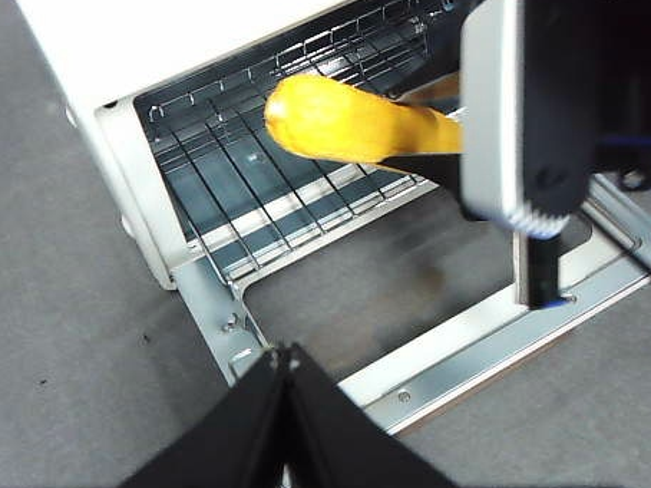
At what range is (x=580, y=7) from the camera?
19.9 centimetres

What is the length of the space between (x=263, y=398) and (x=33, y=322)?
1.334 feet

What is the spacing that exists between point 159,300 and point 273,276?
0.274ft

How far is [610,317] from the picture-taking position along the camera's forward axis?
0.443 m

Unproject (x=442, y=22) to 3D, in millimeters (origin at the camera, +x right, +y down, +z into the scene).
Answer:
(94, -179, 532)

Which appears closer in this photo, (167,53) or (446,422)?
(167,53)

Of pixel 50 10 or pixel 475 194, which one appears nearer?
pixel 475 194

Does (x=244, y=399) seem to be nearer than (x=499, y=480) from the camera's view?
Yes

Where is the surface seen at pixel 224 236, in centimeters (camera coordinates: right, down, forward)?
(-6.7, -0.5, 42.7)

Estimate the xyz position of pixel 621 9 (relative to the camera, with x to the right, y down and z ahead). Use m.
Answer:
(0.091, -0.073, 0.208)

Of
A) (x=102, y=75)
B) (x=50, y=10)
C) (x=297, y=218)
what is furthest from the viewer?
(x=297, y=218)

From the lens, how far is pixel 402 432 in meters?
0.395

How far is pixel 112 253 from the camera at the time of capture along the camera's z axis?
1.596 feet

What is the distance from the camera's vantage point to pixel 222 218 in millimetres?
465

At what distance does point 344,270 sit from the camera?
47.1 cm

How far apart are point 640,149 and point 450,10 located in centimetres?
33.1

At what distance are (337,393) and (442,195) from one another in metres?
0.410

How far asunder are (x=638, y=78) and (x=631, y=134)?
1.8cm

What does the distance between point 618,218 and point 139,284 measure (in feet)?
1.079

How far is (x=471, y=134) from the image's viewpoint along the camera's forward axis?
20.6cm

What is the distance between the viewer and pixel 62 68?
29.9 cm

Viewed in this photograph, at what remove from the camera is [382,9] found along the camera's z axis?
0.525m

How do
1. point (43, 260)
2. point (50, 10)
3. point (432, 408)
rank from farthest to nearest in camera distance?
point (43, 260) → point (432, 408) → point (50, 10)
